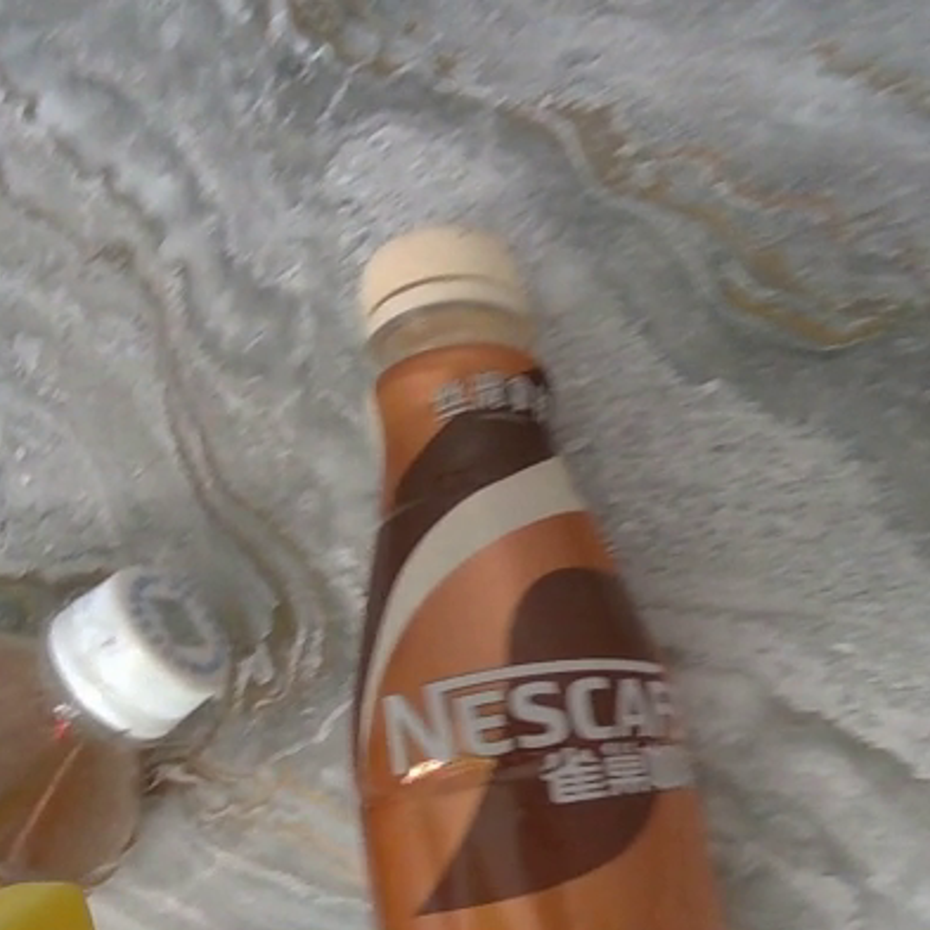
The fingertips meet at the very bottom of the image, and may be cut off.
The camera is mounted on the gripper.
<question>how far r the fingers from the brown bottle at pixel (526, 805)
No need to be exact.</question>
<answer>About 0.04 m from the brown bottle at pixel (526, 805).</answer>
